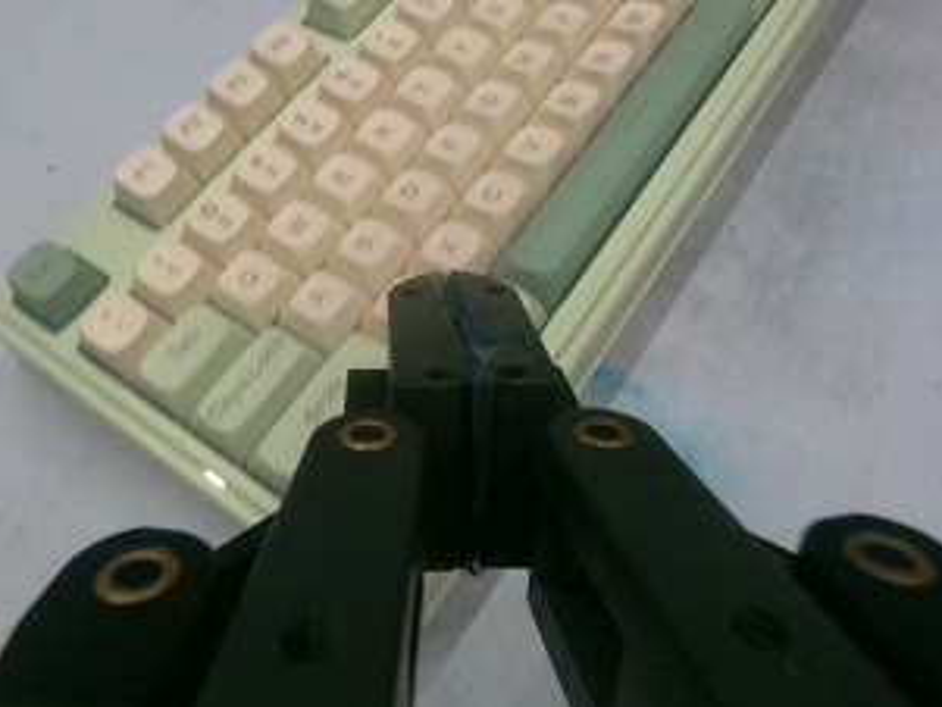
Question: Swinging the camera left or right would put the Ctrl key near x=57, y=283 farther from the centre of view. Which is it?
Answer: Right

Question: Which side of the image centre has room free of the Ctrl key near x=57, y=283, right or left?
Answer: Right

